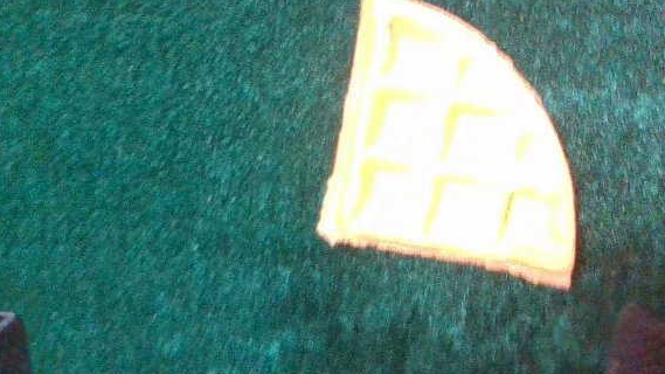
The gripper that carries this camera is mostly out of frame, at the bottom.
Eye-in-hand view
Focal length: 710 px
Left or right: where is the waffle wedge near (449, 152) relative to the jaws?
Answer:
right
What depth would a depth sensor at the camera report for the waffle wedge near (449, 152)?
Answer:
around 0.226 m
